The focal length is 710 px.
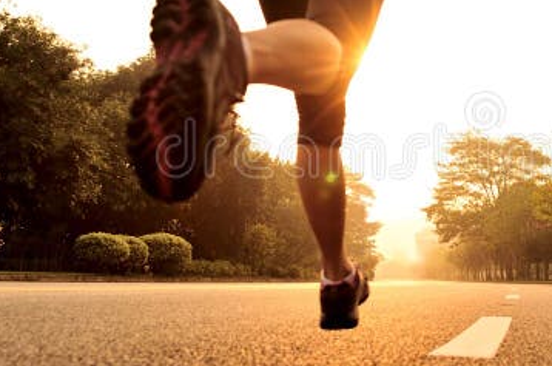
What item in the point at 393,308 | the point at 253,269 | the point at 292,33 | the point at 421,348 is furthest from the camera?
the point at 253,269

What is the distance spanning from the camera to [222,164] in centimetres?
3744

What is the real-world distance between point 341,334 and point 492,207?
58.1m

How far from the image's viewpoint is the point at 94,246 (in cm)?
2410

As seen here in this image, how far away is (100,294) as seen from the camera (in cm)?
781

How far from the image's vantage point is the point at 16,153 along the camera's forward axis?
25513 mm

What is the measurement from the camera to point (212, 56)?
180 cm

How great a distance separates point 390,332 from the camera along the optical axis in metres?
3.54

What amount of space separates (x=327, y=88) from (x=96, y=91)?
3698 centimetres

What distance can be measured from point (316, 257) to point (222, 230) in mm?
17282

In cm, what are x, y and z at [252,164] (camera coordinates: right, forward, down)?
(-128, 4248, -113)

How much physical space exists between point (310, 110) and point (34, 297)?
448cm

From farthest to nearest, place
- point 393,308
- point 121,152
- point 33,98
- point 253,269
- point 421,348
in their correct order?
1. point 253,269
2. point 121,152
3. point 33,98
4. point 393,308
5. point 421,348

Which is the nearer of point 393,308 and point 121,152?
point 393,308

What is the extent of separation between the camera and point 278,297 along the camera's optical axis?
24.0 ft

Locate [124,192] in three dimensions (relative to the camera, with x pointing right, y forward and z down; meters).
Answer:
(-6.09, 30.65, 0.32)

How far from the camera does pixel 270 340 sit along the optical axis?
3025mm

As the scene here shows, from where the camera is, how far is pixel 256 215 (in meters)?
40.0

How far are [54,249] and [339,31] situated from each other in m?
29.9

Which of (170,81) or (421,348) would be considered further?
(421,348)

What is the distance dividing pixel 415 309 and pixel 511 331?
213 centimetres

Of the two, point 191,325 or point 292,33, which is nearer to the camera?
point 292,33

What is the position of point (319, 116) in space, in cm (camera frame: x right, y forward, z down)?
(18, 281, -26)
